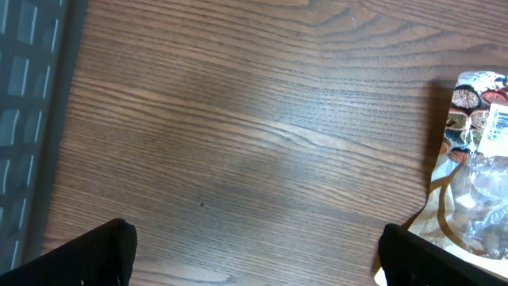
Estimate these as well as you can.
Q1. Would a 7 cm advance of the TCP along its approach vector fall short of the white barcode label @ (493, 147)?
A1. Yes

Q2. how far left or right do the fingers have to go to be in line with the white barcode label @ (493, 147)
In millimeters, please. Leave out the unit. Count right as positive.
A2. +191

